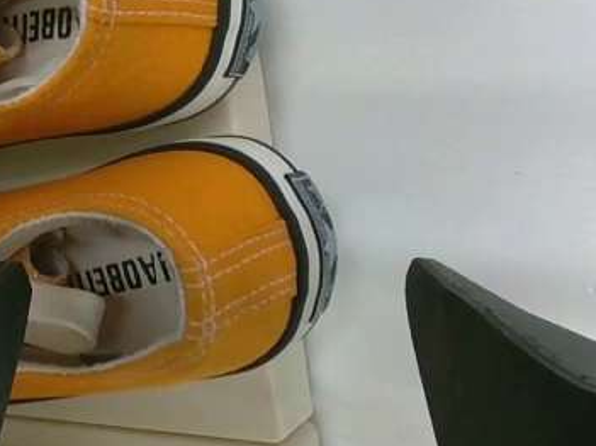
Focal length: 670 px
Of pixel column 554, row 104 and pixel column 202, row 282, the more distant from the viewpoint is pixel column 554, row 104.
The image puts pixel column 365, row 282 at a depth of 22.0 centimeters.
Pixel column 396, row 216 has a depth from the camera of 21.2 centimeters.
The difference in camera distance, pixel column 384, row 258 minus pixel column 133, row 16, is 7.8 centimeters.
